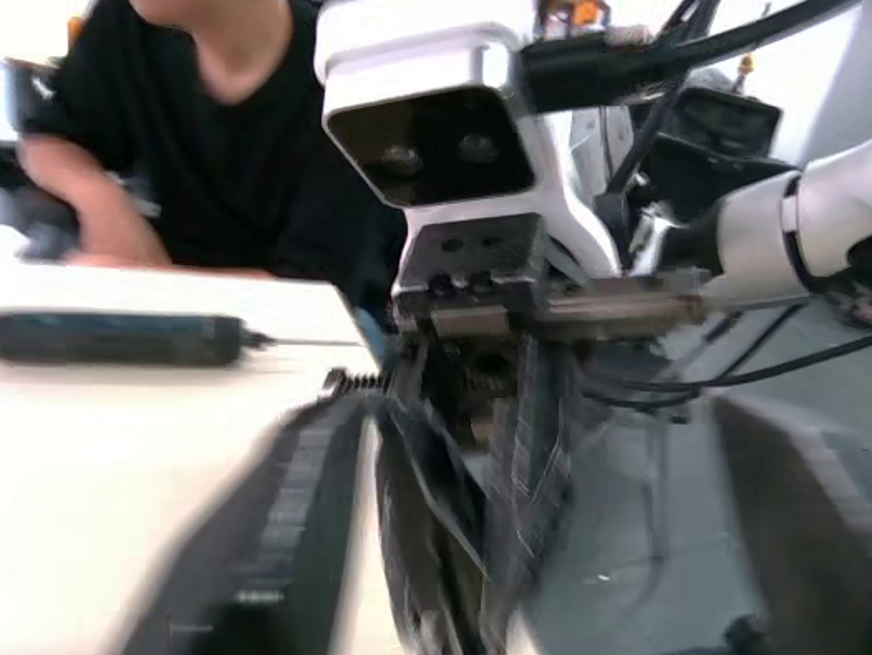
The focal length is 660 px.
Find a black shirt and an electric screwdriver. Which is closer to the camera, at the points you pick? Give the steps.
Black shirt: at (256, 189), depth ≈ 88.1 cm
Electric screwdriver: at (17, 337), depth ≈ 45.1 cm
Depths: 45.1 < 88.1
Closer to the camera: electric screwdriver
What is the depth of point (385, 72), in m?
0.130
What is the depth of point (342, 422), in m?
0.083
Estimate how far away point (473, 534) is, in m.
0.121
